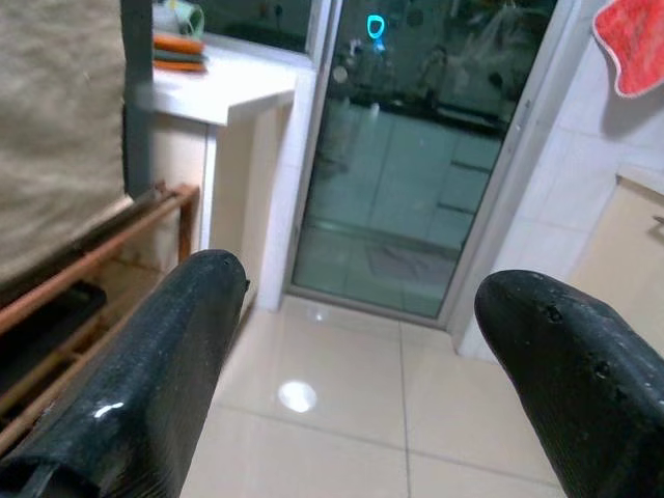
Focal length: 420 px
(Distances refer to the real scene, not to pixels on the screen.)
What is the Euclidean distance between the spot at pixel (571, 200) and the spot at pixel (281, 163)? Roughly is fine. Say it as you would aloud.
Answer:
seventy-six centimetres
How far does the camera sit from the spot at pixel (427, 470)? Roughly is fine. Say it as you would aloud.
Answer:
ninety-four centimetres
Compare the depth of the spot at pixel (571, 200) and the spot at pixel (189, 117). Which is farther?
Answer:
the spot at pixel (571, 200)
